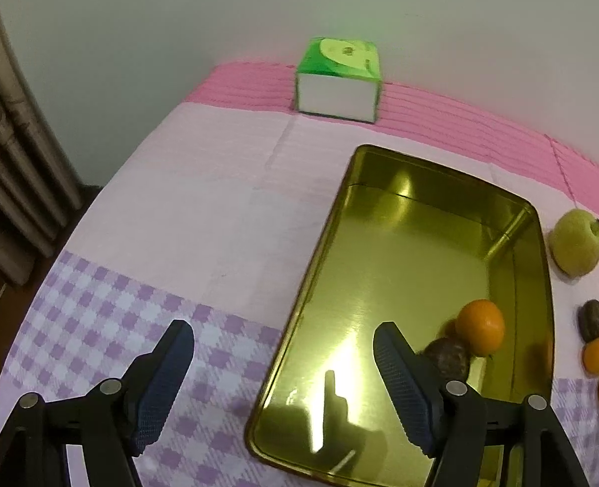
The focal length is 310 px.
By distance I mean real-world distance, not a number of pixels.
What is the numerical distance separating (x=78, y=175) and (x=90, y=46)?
1.812 ft

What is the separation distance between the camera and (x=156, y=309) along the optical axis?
0.20m

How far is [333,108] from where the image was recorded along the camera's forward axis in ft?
1.09

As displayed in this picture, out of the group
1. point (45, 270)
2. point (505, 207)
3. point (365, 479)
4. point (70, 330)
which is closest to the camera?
point (365, 479)

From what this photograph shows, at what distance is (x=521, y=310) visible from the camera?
0.20m

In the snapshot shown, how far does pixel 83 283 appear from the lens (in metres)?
0.21

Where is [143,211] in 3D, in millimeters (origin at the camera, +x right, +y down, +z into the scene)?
(-145, -30, 257)

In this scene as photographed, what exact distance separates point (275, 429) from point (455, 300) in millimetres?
161

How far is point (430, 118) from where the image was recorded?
0.35 meters

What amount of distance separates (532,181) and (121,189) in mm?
482

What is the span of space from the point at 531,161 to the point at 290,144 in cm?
33.1

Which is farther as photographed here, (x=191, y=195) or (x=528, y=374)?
(x=191, y=195)

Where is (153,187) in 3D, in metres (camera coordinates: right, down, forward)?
(-0.143, -0.055, 0.274)

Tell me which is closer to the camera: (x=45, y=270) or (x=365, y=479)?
(x=365, y=479)

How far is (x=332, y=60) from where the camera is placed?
1.012ft

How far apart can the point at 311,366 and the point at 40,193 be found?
3.249 feet

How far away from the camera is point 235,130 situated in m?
0.33

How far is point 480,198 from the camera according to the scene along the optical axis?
0.772 feet

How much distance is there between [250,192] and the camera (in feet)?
0.89

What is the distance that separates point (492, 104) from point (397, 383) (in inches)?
18.49

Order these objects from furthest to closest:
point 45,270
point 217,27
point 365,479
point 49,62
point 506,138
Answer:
1. point 45,270
2. point 49,62
3. point 217,27
4. point 506,138
5. point 365,479

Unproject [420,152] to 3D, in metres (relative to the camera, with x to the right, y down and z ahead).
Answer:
(0.137, -0.101, 0.315)

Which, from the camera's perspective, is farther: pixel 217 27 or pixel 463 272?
pixel 217 27
